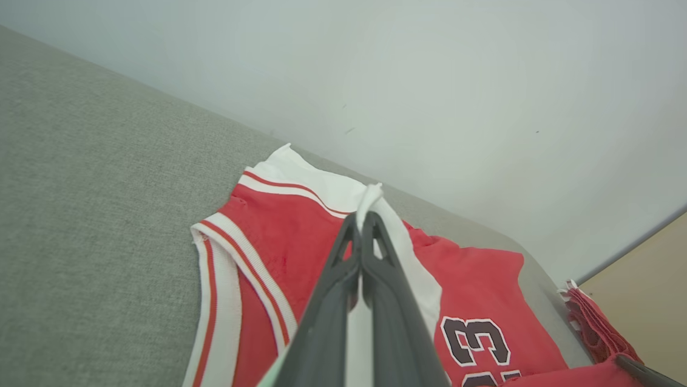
What's the z-distance of the spot at pixel (159, 318) from the camera? Give it in inches. Number only.
Answer:
5.8
Q: distance between the spot at pixel (445, 160) and the spot at pixel (392, 44)? Give it in inches. Number only.
Answer:
10.8
In this picture, how far from the camera is the spot at pixel (613, 76)? Give it in inches. Number only.
Answer:
23.1
what is distance between the spot at pixel (613, 76) and the spot at pixel (159, 318)
Give it in inches. Number only.
Answer:
33.6
